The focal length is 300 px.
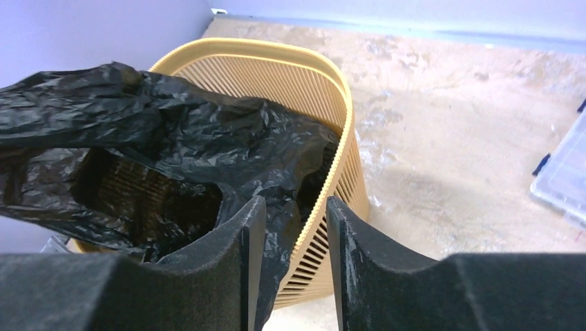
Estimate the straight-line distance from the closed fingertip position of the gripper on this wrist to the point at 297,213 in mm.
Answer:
65

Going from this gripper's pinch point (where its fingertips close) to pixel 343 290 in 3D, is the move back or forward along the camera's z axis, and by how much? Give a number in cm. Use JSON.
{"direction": "back", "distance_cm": 4.9}

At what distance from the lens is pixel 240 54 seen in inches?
12.35

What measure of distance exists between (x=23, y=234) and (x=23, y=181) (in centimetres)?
57.2

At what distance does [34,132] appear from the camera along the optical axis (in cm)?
20.6

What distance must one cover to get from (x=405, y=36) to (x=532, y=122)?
0.931ft

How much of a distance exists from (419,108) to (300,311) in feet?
1.299

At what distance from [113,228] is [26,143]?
0.312 ft

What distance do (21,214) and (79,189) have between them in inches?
1.78

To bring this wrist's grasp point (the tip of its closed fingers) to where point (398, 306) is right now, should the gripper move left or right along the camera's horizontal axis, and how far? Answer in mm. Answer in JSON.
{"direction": "right", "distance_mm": 20}

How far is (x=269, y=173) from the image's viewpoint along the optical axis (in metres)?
0.219

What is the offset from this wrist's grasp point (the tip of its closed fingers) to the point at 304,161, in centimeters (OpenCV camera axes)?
(0.6, -3.2, 8.9)

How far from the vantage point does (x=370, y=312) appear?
0.213ft

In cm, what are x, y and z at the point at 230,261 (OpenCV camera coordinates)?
(-1.8, 2.4, 7.7)

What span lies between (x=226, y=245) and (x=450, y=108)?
20.75 inches

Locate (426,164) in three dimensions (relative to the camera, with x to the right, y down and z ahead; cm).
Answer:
(20.9, -0.9, 48.8)

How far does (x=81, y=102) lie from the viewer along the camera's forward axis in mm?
214

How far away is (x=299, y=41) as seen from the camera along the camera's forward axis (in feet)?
2.291

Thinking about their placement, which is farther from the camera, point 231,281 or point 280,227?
point 280,227

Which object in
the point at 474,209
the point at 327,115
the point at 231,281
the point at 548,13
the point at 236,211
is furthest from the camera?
the point at 548,13

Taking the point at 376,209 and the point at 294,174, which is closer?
the point at 294,174

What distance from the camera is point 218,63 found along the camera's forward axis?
1.108 feet

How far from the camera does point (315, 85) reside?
0.292 meters

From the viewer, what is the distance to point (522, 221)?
1.356ft

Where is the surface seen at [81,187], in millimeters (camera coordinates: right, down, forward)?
(-202, 16, 276)

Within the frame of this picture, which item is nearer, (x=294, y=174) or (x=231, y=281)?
(x=231, y=281)

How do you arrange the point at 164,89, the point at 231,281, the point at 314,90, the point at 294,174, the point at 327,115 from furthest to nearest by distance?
1. the point at 327,115
2. the point at 314,90
3. the point at 164,89
4. the point at 294,174
5. the point at 231,281
